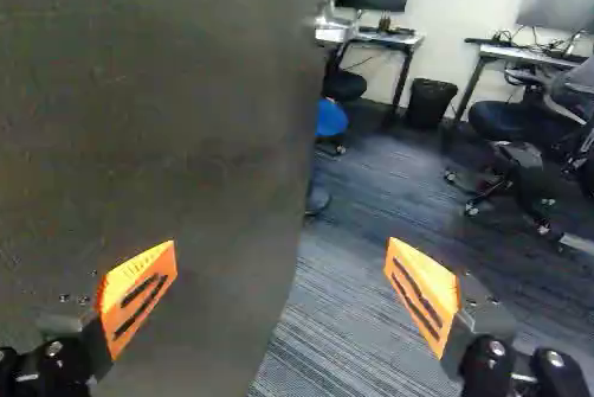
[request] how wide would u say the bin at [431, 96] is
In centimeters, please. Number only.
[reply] 31.6
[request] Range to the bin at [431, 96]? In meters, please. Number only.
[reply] 2.409
